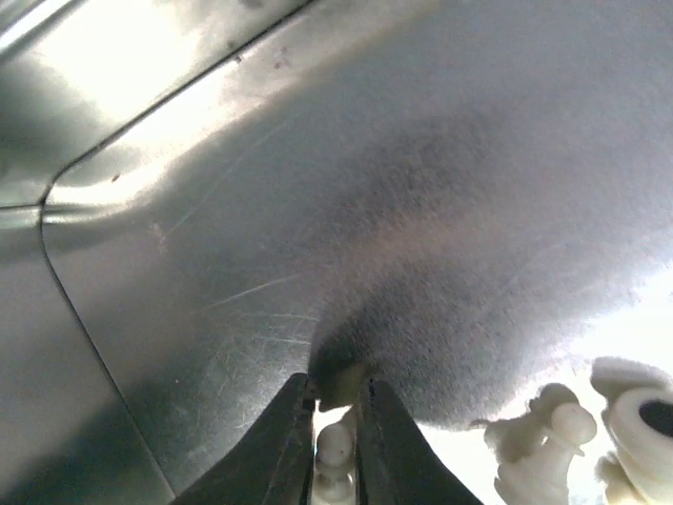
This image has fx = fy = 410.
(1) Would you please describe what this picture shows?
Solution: A dark gripper is at a small, pale, rounded piece on a scratched, shiny metal surface, with other pale pieces at the lower right.
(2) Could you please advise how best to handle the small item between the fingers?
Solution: Grip it gently by its sides.
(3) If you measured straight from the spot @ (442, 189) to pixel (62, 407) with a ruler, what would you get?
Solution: roughly 0.101 m
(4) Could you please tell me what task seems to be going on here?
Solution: The gripper seems to be picking up or placing a small white piece on a metal surface.
